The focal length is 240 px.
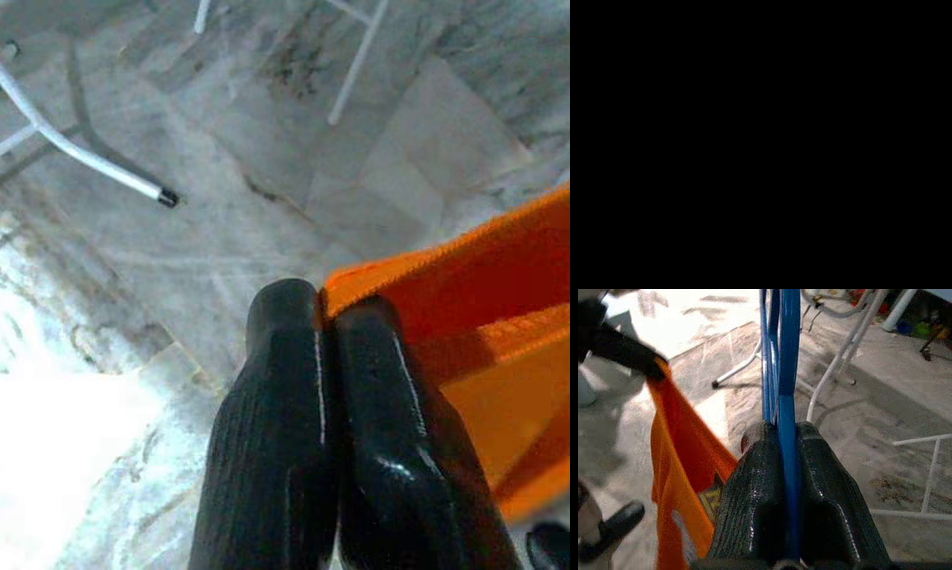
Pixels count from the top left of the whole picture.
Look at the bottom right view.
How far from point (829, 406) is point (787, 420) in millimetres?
1164

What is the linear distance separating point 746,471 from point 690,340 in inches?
52.93

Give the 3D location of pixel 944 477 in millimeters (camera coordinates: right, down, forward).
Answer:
(825, 230, 1077)

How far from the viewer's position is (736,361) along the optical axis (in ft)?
4.075

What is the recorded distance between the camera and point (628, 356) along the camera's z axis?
0.778 ft

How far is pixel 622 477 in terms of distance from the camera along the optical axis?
2.622ft

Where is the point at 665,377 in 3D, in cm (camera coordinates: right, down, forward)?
(-10.7, -5.4, 25.9)

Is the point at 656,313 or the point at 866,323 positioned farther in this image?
the point at 656,313

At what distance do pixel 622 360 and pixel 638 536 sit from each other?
652 mm

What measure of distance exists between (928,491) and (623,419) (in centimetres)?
113.4

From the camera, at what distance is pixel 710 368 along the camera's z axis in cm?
117.1

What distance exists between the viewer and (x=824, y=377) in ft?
3.245

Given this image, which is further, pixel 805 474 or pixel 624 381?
pixel 624 381

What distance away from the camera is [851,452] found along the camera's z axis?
104.8 cm

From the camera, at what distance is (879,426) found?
3.874 ft

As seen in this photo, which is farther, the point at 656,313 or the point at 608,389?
the point at 656,313

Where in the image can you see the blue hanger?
(782, 376)

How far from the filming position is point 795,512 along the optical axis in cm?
6.6
